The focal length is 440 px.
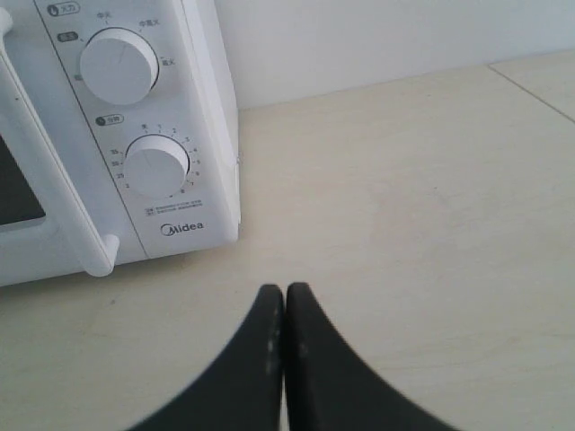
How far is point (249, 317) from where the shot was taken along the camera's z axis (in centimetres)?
9.6

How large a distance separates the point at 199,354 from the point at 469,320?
19.5 centimetres

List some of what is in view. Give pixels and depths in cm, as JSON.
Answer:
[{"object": "Midea logo", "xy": [182, 230], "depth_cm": 37.4}]

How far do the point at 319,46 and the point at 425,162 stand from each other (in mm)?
249

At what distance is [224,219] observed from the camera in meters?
0.377

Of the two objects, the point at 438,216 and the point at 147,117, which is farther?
the point at 438,216

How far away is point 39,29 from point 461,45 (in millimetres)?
565

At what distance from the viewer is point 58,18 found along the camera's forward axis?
0.271 meters

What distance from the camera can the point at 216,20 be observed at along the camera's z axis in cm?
53.3

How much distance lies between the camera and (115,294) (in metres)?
0.388

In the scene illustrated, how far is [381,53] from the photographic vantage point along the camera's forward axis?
643 mm

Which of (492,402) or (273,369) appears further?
(492,402)

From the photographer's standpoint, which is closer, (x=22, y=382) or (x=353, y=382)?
(x=353, y=382)

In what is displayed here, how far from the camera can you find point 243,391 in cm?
6.9

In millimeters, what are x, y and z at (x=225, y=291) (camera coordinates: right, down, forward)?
(-50, 80, 371)

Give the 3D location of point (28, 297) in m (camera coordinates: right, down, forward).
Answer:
(-0.231, 0.091, 0.402)

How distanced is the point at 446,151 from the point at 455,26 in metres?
0.240

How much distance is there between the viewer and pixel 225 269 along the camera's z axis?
1.287ft
